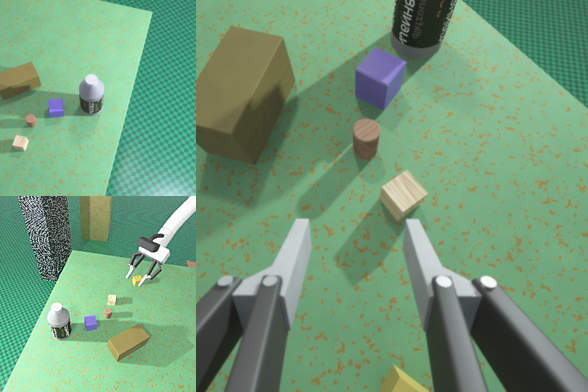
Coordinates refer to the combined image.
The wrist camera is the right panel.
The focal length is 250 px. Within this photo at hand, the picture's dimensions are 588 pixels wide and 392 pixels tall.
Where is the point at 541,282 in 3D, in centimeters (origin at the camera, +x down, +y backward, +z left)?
(7.6, -24.2, -13.0)

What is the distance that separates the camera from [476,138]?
0.289 metres

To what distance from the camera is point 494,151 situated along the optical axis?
11.27 inches

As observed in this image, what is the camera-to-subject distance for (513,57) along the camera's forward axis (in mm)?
340

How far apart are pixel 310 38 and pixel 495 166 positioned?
0.272 m

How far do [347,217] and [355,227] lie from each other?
0.041 ft

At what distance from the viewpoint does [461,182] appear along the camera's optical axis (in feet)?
0.877

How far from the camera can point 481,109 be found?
0.305m

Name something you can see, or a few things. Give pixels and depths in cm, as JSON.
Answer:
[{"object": "cylinder", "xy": [366, 138], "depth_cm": 23.1}, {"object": "block", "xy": [402, 194], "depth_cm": 22.2}, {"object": "box", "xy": [238, 96], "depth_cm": 20.4}]

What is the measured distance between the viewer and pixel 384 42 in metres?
0.325

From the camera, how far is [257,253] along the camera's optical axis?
0.699 feet

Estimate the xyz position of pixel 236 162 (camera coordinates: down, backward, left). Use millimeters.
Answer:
(-35, -240, 161)

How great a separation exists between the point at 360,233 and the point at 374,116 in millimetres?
134

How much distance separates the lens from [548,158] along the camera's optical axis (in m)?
0.292
